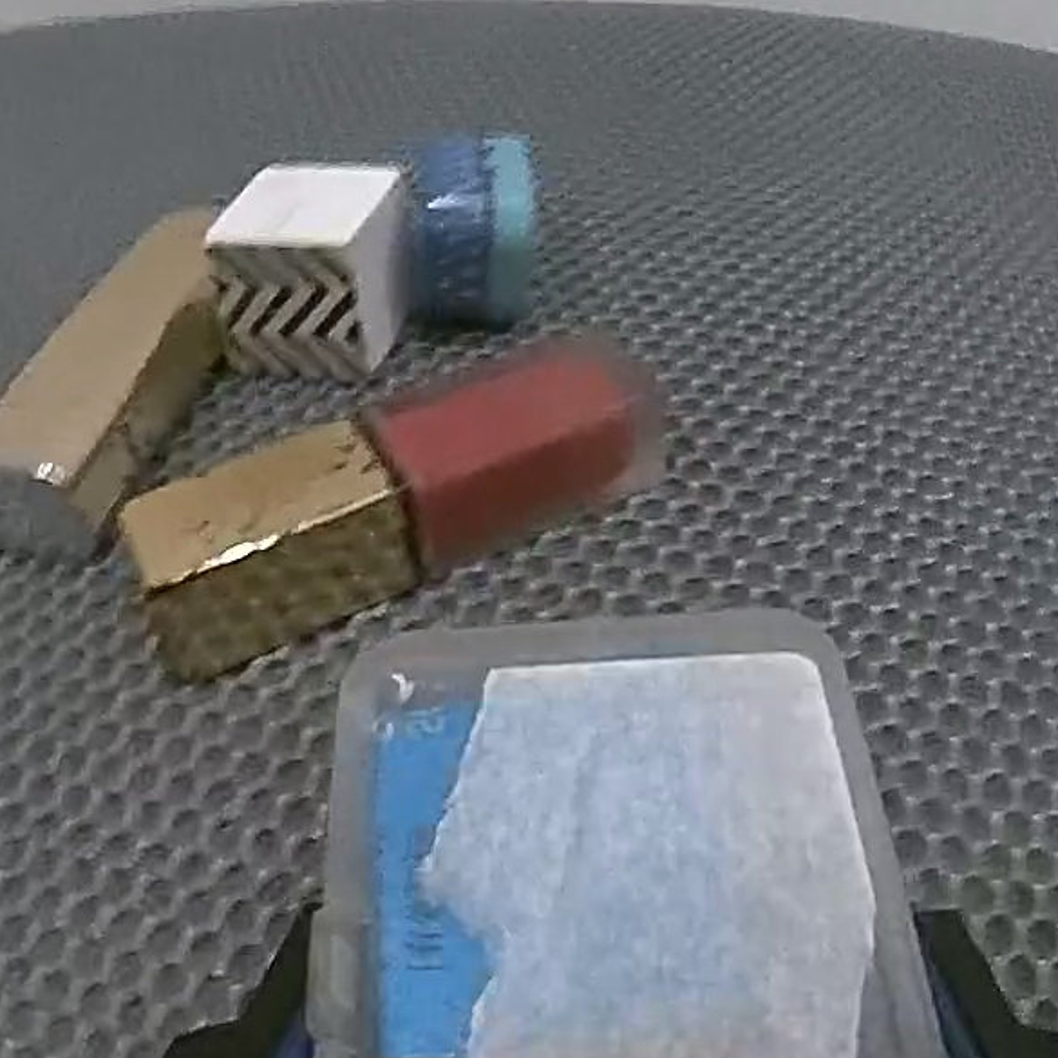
1. Would you say the red stick is wider than 6 cm?
a: Yes
b: No
b
2. Quick one: depth of the blue ridged cap?
a: 47.4 cm
b: 31.9 cm
c: 14.4 cm
d: 21.4 cm
d
3. What is the direct line distance between the red stick at pixel (395, 510) and the silver-gold bar at pixel (87, 402)?
a: 3.3 cm
b: 6.9 cm
b
4. How far from the camera would you say the silver-gold bar is?
a: 27.4 cm
b: 40.3 cm
c: 18.5 cm
d: 12.6 cm
c
